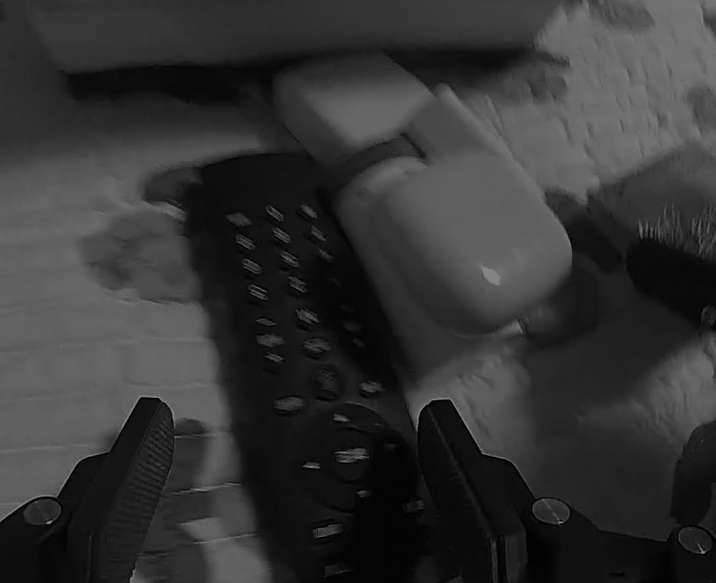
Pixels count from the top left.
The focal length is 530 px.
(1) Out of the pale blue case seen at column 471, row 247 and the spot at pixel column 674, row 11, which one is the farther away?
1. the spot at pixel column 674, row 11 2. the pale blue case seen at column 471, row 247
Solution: 1
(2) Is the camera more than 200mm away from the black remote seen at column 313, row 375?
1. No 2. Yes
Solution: 1
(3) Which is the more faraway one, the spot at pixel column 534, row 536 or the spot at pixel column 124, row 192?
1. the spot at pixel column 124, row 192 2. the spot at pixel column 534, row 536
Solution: 1
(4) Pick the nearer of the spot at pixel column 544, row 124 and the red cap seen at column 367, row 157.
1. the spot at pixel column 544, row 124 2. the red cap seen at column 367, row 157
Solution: 2
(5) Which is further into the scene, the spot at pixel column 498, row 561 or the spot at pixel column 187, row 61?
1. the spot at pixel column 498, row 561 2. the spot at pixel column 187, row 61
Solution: 2
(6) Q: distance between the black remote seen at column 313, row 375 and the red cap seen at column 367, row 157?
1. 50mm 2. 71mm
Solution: 2
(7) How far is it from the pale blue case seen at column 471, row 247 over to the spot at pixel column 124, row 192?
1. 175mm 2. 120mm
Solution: 2
